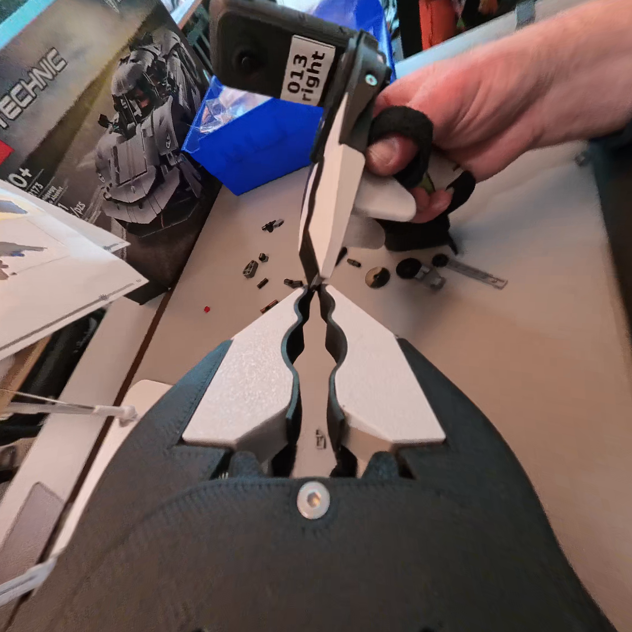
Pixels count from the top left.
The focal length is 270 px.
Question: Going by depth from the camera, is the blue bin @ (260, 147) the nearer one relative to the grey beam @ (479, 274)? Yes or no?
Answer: no

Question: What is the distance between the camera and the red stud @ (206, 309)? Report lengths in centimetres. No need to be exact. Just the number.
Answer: 36

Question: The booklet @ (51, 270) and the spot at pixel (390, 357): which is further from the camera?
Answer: booklet @ (51, 270)

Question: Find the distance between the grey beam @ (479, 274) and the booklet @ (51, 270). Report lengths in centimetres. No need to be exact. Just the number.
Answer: 34

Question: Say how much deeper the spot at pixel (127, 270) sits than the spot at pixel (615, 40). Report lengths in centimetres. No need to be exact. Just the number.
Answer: 9

